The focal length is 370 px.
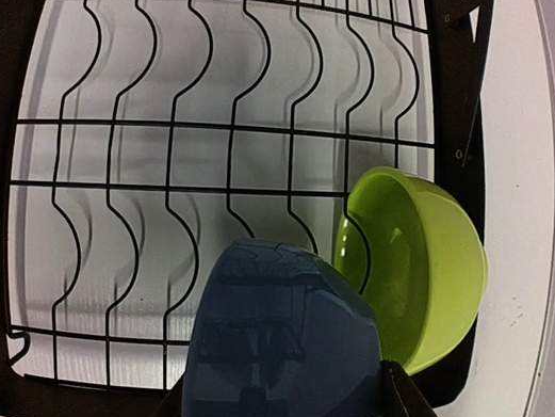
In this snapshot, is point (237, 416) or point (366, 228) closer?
point (237, 416)

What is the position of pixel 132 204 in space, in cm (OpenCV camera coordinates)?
(-9.1, -0.2, 21.8)

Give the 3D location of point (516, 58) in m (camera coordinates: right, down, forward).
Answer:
(0.234, -0.147, 0.286)

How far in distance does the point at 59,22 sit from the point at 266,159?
183 mm

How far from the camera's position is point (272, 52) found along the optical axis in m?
0.24

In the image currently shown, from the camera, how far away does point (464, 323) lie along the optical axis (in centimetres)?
14.4

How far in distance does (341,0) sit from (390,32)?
0.151ft

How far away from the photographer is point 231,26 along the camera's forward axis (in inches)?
9.08

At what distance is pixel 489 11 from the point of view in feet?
0.53

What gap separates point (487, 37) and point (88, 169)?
0.836 feet

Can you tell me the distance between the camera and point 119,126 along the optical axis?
21.8cm

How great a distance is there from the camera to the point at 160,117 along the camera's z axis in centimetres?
22.3

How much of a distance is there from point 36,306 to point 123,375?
7.5 centimetres

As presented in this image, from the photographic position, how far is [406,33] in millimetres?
247

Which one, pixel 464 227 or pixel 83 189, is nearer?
pixel 464 227

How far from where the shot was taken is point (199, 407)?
0.07m

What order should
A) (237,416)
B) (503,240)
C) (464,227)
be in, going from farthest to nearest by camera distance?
(503,240), (464,227), (237,416)

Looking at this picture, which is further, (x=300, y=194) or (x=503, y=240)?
(x=503, y=240)

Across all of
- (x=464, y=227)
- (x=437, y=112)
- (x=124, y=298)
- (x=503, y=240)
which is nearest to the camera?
(x=464, y=227)

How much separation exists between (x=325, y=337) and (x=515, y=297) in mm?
287

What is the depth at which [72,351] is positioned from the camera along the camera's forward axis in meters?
0.21

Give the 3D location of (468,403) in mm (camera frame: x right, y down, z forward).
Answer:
(171, 179, 269)

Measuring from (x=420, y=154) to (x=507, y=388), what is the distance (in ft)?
0.82
